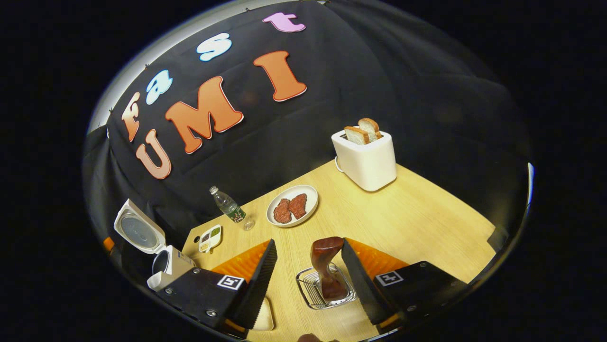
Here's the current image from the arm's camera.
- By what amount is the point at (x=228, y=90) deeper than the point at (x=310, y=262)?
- 235 millimeters
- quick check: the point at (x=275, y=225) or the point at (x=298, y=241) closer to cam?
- The point at (x=298, y=241)
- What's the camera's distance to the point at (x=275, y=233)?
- 448 millimeters
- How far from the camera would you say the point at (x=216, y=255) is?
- 449 millimeters
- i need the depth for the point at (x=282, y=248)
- 376 millimeters
